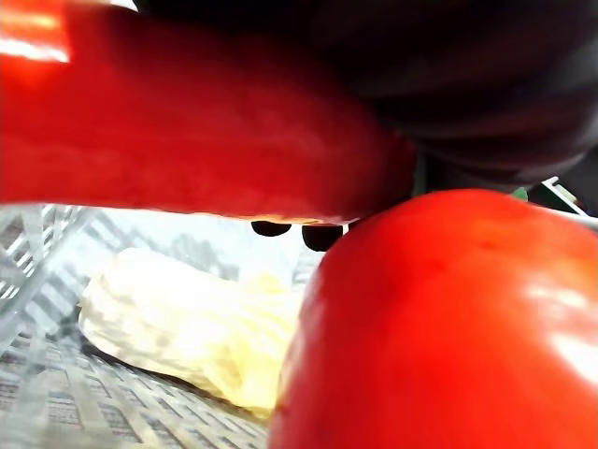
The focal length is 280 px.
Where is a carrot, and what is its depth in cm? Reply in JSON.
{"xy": [188, 140], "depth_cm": 5.6}
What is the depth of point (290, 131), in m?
0.063
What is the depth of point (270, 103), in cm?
6.0
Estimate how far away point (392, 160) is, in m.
0.080
